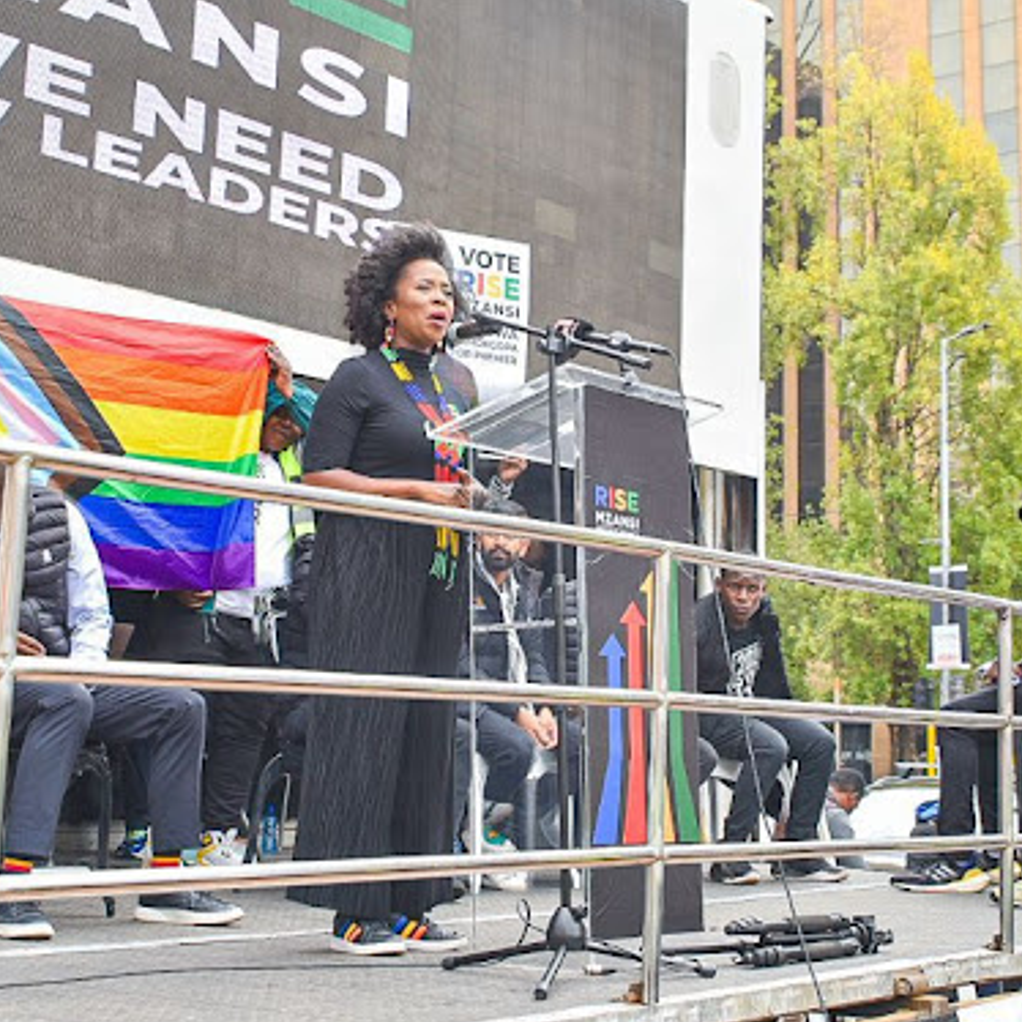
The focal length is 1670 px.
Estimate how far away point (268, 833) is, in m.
5.547
